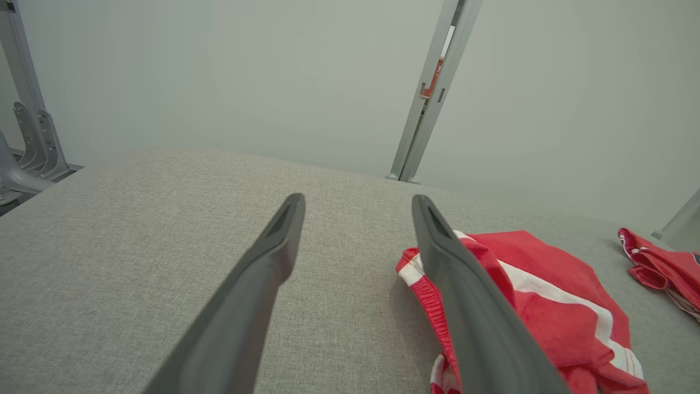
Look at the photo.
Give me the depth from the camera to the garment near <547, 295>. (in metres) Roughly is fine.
around 0.22 metres
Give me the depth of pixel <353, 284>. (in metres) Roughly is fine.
around 0.25 metres
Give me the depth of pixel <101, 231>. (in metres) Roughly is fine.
around 0.25 metres
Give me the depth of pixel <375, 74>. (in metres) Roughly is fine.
around 0.65 metres
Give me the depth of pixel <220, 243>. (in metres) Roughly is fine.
around 0.27 metres
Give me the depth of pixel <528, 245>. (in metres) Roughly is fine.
around 0.27 metres
